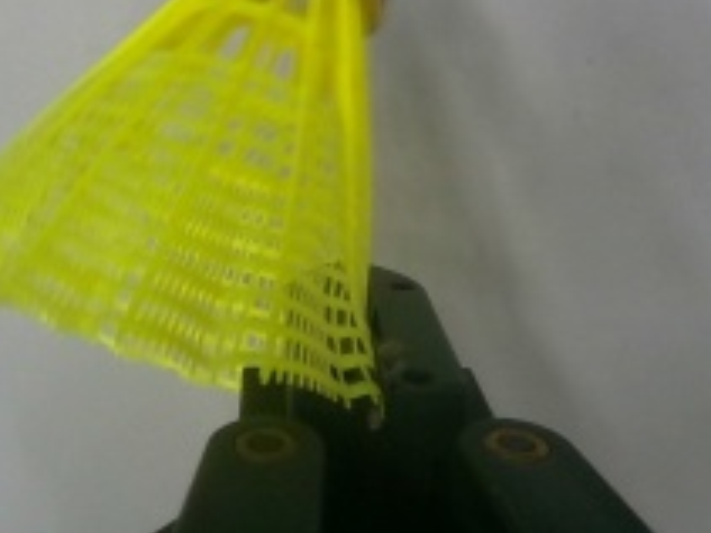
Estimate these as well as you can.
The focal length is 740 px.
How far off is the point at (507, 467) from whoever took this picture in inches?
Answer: 2.8 inches
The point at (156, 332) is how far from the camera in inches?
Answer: 2.9 inches
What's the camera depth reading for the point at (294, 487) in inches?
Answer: 2.6 inches
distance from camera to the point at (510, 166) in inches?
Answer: 5.8 inches
